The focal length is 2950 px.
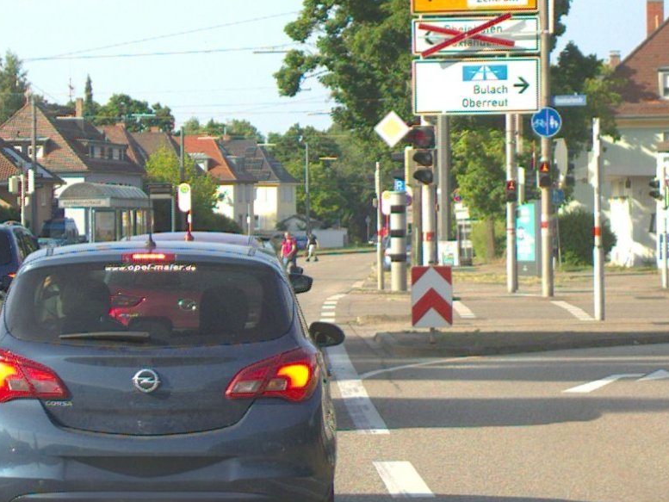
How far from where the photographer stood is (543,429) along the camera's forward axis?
909 inches

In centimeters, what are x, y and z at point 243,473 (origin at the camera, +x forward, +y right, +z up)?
(1281, -40, -96)

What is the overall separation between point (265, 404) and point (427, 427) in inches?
409

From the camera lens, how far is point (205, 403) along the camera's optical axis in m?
12.8

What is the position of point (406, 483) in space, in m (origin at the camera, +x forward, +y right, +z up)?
(18.07, 0.44, -1.41)

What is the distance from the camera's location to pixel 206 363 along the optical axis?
12.8 metres

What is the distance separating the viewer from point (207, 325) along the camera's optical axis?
42.3 ft

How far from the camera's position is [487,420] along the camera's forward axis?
24.1 m

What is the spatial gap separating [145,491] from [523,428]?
10620 millimetres

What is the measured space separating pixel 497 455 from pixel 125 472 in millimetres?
7652

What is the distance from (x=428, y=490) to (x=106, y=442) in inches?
200

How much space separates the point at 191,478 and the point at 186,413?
0.94 feet

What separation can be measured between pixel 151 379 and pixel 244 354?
16.7 inches

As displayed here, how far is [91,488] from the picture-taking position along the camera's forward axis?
41.8 feet

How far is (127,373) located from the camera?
12810 millimetres

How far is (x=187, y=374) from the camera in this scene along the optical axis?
1282 cm

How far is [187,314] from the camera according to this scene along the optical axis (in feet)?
42.5

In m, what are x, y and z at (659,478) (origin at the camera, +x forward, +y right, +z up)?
(18.83, 2.05, -1.43)
